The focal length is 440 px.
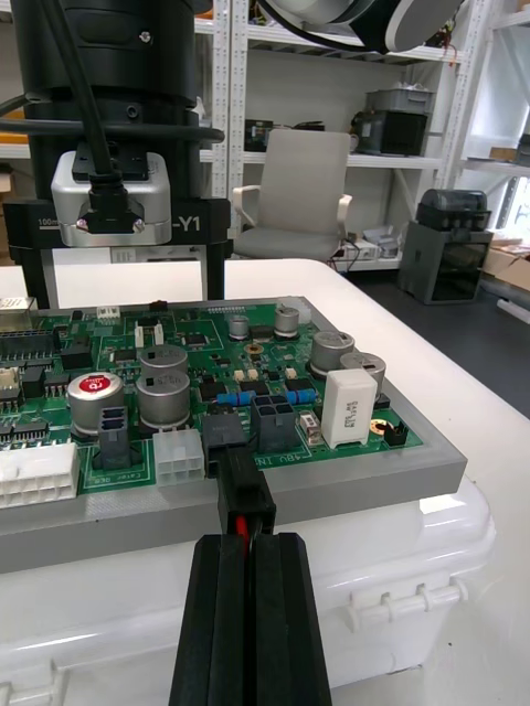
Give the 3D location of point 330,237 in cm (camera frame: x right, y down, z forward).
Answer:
(33.3, -54.6, 207.8)

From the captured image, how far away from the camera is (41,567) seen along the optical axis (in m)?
0.122

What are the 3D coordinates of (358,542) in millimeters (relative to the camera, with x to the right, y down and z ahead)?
(34, 68, 152)

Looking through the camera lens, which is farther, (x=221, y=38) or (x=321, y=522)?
(x=221, y=38)

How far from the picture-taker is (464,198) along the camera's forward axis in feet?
8.351

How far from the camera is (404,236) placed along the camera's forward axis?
288.0cm

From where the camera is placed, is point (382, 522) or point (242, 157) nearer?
point (382, 522)

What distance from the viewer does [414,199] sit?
285.2cm

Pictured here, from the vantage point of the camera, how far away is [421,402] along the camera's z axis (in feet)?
1.462

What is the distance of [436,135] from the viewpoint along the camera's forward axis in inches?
104.13

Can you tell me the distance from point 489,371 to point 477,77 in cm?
176.8

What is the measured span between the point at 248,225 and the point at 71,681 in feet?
7.291

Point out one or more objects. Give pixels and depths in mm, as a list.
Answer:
- white block [350,403]: 139 mm
- green circuit board [254,364]: 197 mm
- black socket [226,428]: 135 mm

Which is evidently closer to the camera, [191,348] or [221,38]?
[191,348]

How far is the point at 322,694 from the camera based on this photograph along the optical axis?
0.228 ft

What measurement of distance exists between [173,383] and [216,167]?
248.9cm

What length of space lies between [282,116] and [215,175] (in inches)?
28.23

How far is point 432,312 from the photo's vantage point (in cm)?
254.5
